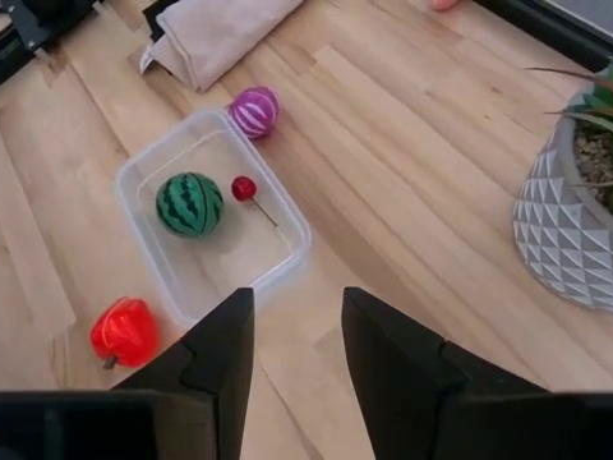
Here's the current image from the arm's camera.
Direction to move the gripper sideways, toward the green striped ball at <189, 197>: left.
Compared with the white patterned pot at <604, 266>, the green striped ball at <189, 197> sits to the left in the photo.
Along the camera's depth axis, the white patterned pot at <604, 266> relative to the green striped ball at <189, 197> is closer.
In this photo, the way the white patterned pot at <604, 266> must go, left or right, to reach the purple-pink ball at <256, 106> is left.
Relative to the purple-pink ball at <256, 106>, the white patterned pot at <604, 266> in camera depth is closer.
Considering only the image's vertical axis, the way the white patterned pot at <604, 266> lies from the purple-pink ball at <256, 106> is down.
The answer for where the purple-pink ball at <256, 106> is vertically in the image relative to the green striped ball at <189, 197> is up.
